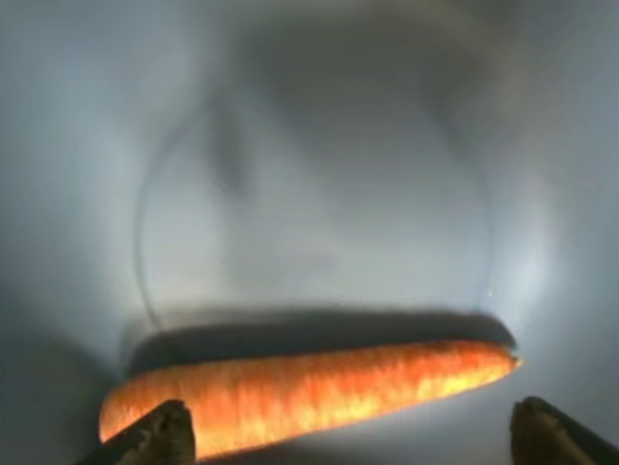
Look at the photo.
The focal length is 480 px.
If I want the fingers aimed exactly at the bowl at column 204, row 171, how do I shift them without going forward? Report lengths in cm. 4.4 left; 2.9 up
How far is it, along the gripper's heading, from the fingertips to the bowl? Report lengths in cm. 7.5
